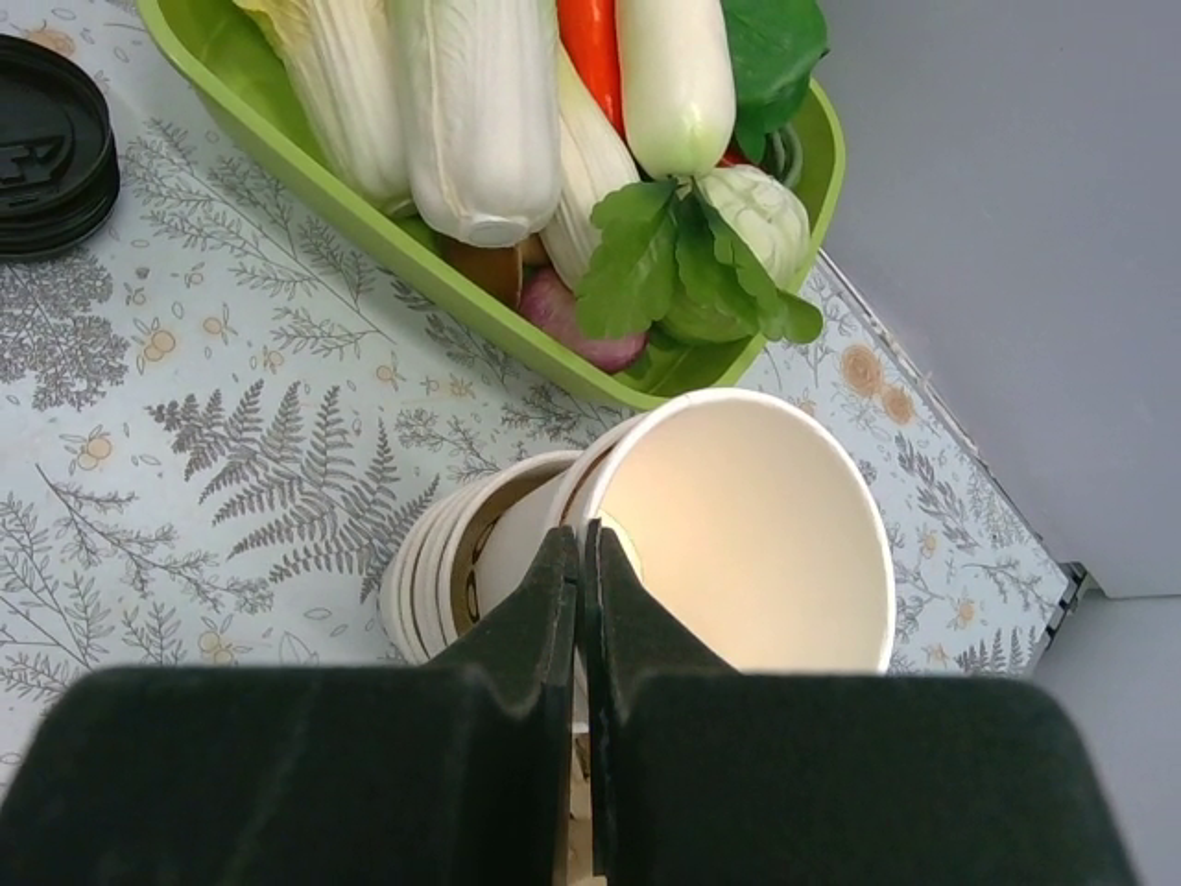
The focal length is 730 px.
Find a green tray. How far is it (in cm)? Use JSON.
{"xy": [207, 37], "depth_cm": 38.3}
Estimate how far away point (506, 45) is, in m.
0.297
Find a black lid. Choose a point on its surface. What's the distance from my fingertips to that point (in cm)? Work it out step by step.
Where the fingertips would meet: pixel (584, 544), depth ≈ 14.9 cm
Black lid: pixel (59, 161), depth ≈ 32.3 cm
Forward = object depth − fingertip depth = 32.3 − 14.9 = 17.4 cm
Right of the fingertips ≈ -23.8 cm
Down from the fingertips ≈ -15.0 cm
Total distance = √(forward² + right² + down²) = √(17.4² + (-23.8)² + (-15.0)²) = 33.1 cm
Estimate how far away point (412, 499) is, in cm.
39.4
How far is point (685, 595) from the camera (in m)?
0.216
